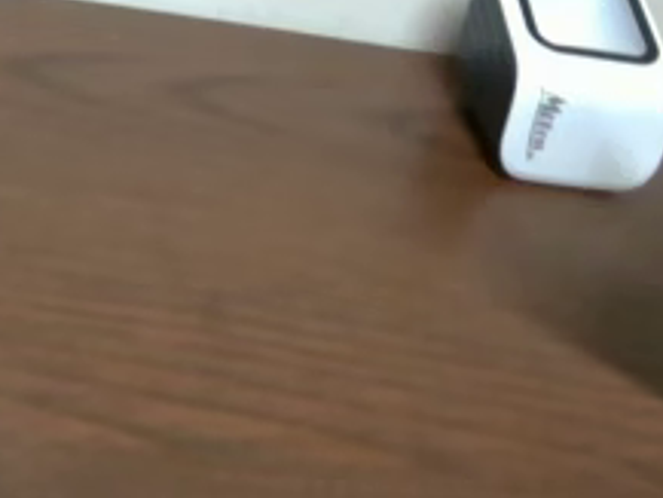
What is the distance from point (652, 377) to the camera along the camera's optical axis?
412 millimetres

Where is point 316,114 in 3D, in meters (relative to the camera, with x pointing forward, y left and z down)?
(0.531, 0.010, -0.071)

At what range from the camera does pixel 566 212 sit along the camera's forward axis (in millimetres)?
508

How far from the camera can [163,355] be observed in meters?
0.349

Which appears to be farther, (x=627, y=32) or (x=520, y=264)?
(x=627, y=32)

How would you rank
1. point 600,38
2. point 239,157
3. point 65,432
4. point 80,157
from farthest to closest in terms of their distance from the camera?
1. point 600,38
2. point 239,157
3. point 80,157
4. point 65,432

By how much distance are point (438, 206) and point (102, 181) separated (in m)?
0.160

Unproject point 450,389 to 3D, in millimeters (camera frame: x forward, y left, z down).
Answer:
(374, -42, 52)

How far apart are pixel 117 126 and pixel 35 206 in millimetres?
82

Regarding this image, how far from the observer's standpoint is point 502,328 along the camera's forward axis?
1.357ft

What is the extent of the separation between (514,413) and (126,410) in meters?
0.142

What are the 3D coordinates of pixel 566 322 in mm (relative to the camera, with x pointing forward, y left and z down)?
(429, -96, 31)

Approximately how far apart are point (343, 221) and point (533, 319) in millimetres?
92

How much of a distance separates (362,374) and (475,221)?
137 millimetres

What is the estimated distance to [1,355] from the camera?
0.327 m

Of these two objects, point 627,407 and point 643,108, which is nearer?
point 627,407

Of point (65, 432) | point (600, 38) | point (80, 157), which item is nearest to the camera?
point (65, 432)

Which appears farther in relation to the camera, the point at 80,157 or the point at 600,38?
the point at 600,38

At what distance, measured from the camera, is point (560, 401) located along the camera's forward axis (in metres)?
0.386

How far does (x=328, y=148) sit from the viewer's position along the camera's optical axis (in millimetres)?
502

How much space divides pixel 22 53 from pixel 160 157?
114 mm

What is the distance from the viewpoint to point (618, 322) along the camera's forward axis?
1.441ft

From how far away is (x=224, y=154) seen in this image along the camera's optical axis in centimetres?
47.4
